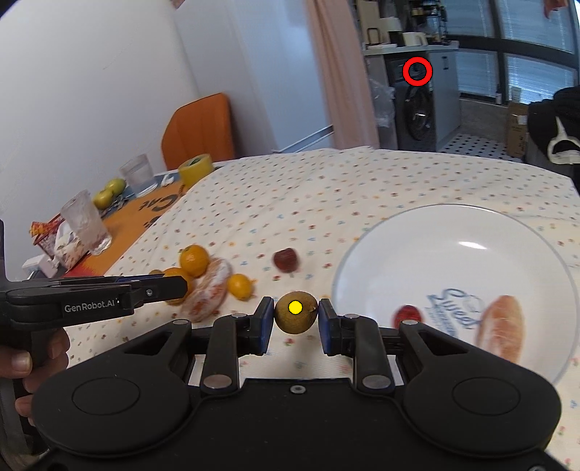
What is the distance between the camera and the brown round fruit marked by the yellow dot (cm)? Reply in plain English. The distance from the camera to the brown round fruit marked by the yellow dot is 13.0 centimetres.
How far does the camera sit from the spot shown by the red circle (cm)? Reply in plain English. Seen from the camera, the spot shown by the red circle lies at a depth of 142.9 centimetres.
